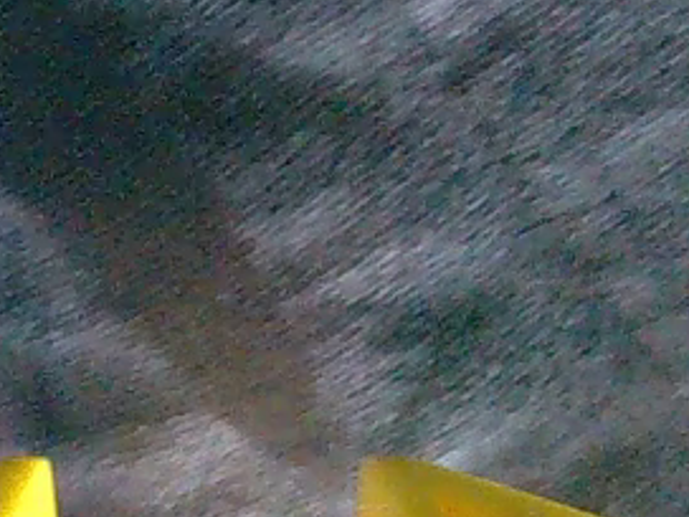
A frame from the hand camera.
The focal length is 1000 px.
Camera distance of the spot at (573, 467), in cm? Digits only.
11.5

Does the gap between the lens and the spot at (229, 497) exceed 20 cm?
No.

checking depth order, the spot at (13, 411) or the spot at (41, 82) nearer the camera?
spot at (41, 82)

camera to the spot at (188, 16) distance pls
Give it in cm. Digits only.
8.6

